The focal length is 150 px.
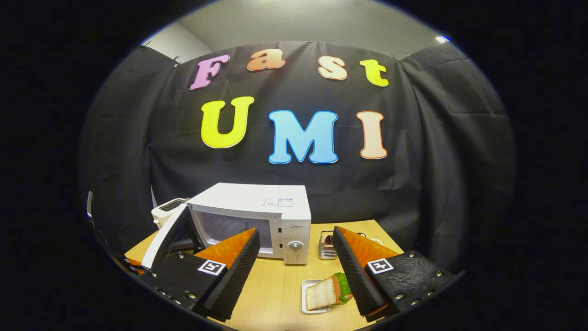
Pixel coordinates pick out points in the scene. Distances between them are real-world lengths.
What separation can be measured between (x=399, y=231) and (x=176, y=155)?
58.69 inches

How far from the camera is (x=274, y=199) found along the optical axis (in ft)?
1.603

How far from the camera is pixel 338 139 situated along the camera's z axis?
728 mm

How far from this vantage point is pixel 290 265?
430 millimetres

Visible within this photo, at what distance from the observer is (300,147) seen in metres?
0.729

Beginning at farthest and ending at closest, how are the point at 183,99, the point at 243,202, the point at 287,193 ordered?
the point at 183,99
the point at 287,193
the point at 243,202

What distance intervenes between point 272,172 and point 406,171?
0.784m

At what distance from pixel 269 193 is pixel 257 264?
326 millimetres

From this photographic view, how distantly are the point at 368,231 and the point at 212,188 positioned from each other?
784mm

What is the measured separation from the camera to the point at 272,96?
68.8 centimetres

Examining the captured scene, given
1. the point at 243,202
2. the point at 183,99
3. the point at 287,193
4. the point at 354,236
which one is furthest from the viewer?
the point at 183,99

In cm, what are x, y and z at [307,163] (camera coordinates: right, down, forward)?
(6.3, -2.9, 74.0)

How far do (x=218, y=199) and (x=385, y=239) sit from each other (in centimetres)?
73.6

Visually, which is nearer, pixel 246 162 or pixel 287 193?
pixel 287 193

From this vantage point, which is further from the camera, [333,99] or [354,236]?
[333,99]

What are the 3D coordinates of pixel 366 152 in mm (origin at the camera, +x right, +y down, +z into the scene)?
(387, -100, 731)

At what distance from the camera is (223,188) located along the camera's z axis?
58.2 cm

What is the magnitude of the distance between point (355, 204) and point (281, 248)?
0.507 meters

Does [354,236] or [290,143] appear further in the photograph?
[290,143]

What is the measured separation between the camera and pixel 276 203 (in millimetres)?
458

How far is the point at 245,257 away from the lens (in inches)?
3.66

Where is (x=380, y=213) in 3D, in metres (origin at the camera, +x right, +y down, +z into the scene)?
(0.514, 0.306, 0.740)

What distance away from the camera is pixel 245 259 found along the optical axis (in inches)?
3.65
